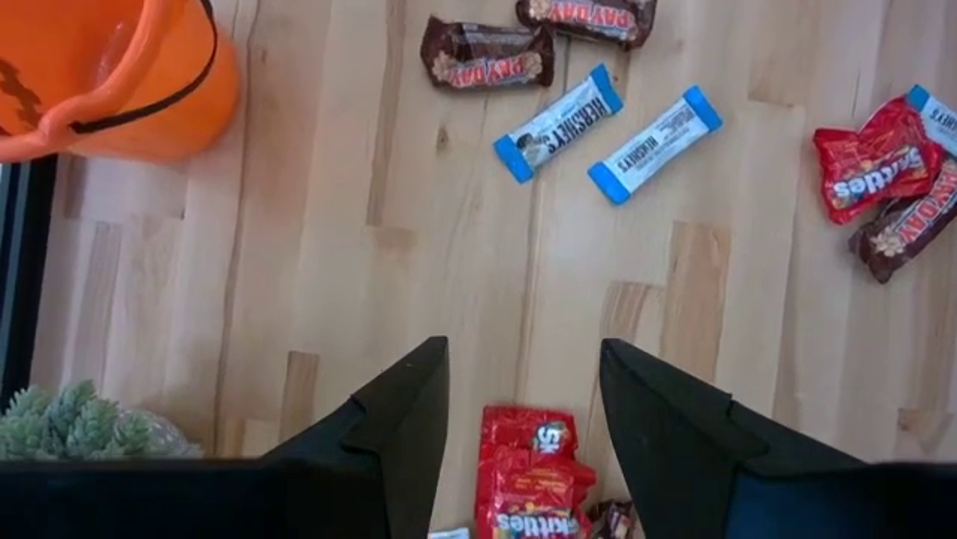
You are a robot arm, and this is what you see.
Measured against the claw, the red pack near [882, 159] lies right.
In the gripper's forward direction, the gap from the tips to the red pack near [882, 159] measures 0.236 metres.
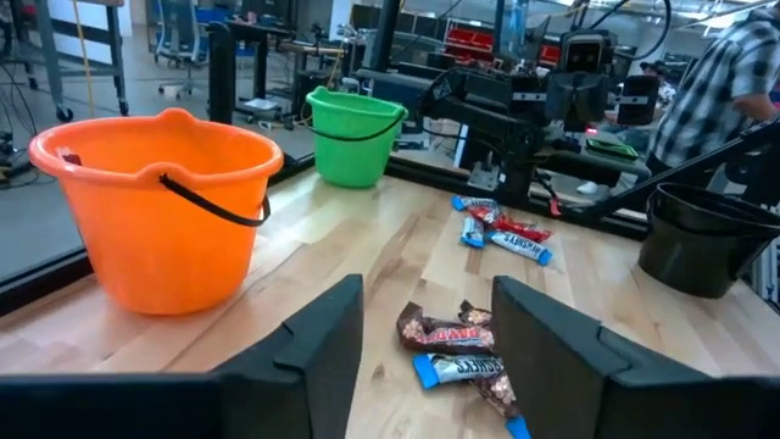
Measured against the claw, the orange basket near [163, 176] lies left.
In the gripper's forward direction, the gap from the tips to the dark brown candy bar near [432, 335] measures 0.186 metres.
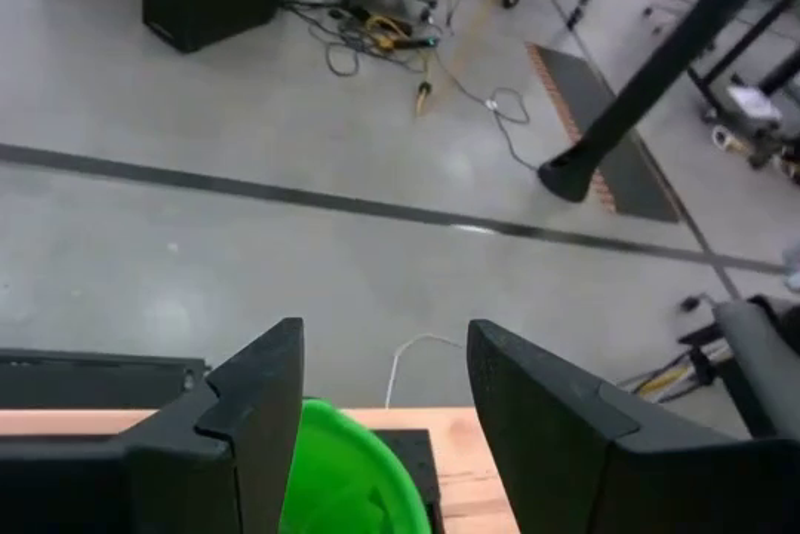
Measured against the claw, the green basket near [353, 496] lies left.
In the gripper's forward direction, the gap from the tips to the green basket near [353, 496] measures 0.157 metres.
